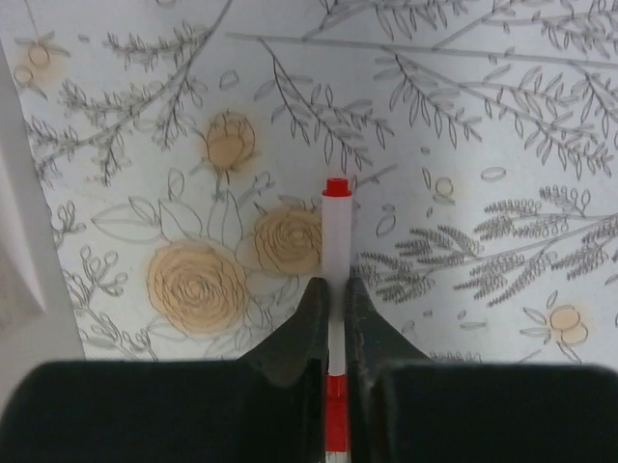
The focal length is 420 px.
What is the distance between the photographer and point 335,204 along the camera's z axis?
0.452 ft

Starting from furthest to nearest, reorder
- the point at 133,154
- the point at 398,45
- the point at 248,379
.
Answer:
1. the point at 133,154
2. the point at 398,45
3. the point at 248,379

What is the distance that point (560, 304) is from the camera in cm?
14.4

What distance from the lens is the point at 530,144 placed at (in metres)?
0.13

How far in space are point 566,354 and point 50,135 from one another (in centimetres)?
20.2

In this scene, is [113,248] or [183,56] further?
[113,248]

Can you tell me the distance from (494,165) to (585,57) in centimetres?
4.1

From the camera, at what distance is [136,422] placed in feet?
0.10

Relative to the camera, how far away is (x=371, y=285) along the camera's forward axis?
0.15 metres

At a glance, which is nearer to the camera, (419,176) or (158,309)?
(419,176)

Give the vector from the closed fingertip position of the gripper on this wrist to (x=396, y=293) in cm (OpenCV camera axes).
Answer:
(2.2, 0.3, 0.2)

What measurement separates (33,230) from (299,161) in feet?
0.34

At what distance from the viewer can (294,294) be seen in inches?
6.13

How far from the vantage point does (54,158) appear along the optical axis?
152 mm

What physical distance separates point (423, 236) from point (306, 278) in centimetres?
4.5

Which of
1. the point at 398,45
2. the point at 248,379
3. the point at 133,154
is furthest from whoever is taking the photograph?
the point at 133,154

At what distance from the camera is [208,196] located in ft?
0.49

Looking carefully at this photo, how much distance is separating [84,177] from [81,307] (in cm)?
5.2

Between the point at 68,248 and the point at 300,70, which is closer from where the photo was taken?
the point at 300,70

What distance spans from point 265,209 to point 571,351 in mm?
126

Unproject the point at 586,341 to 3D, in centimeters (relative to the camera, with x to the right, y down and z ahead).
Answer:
(10.4, 4.1, 14.7)

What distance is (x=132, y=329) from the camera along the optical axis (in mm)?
168

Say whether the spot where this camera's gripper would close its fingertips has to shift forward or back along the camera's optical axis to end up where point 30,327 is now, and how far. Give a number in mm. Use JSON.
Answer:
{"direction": "forward", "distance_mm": 24}

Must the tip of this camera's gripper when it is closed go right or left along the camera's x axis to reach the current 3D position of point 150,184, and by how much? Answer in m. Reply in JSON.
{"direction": "left", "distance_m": 0.066}

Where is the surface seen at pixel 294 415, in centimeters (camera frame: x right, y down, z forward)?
(-0.2, 2.2, 4.9)

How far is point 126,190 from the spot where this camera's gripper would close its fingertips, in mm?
82

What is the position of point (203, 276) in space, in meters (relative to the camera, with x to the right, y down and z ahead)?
(-0.039, 0.017, 0.158)
